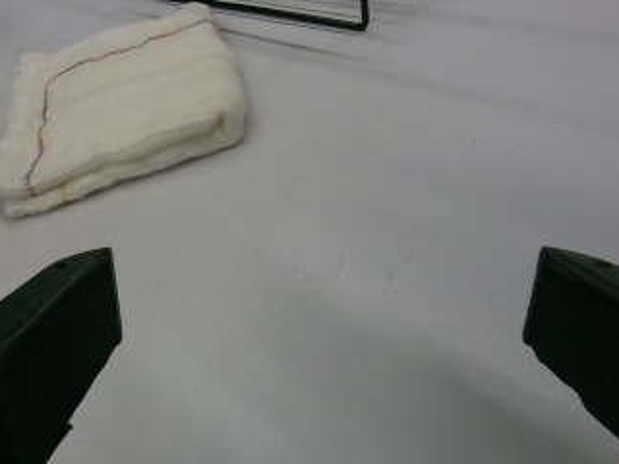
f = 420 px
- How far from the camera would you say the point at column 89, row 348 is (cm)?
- 7.5 centimetres.
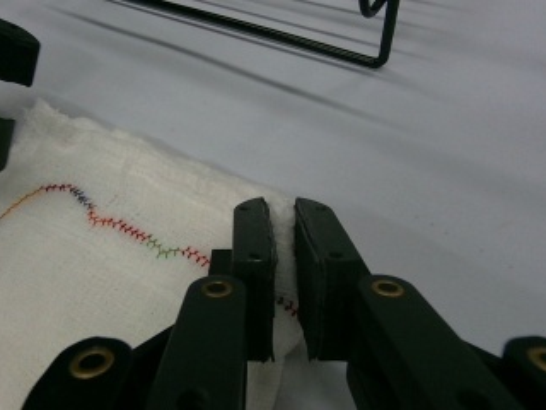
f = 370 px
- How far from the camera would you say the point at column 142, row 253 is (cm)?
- 9.9 centimetres.
